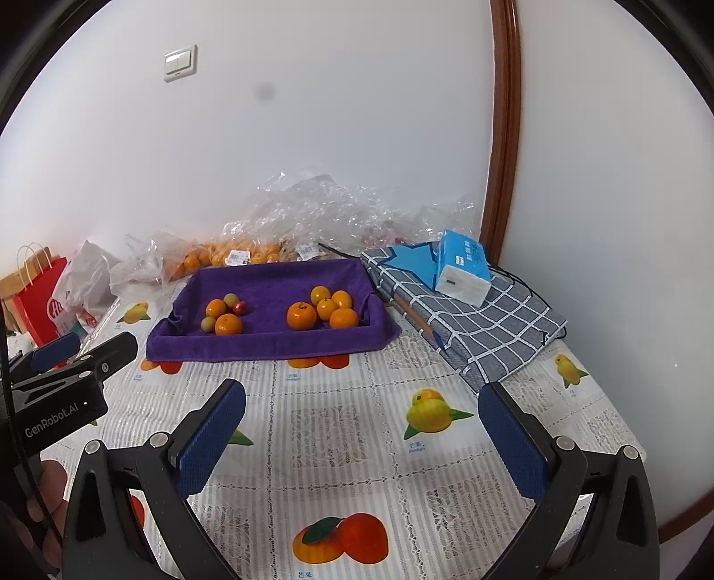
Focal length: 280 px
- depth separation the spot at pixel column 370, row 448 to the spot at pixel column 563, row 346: 12.3 centimetres
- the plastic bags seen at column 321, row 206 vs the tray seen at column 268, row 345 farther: the plastic bags
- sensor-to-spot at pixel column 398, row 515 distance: 19.2 centimetres
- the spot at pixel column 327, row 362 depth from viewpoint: 35.3 centimetres
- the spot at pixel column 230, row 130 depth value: 47.7 centimetres
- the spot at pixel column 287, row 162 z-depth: 54.9 centimetres
